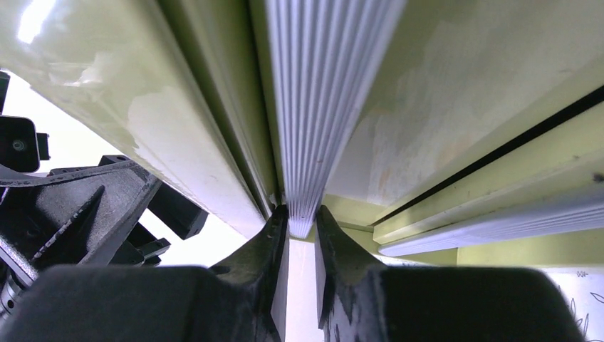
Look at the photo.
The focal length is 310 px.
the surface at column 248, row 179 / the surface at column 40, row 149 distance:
24cm
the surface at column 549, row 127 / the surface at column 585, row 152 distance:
1cm
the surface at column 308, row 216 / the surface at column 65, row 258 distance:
13cm
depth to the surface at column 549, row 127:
8cm
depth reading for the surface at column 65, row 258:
16cm
